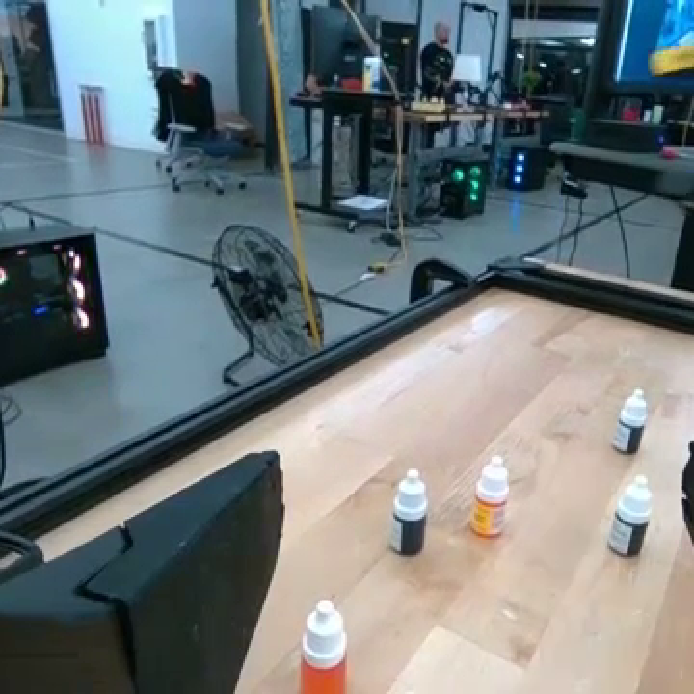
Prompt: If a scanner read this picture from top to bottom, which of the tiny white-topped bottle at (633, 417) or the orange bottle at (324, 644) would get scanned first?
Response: The tiny white-topped bottle

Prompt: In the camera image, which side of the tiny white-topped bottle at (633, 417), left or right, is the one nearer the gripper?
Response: Left

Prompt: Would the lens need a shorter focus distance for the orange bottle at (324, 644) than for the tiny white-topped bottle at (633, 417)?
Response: Yes

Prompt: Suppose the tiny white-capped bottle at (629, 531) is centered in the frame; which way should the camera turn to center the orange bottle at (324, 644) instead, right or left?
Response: Left

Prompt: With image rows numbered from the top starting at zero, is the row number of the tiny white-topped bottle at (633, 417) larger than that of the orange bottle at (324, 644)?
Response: No

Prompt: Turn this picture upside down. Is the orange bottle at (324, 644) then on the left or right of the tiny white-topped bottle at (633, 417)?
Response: Right

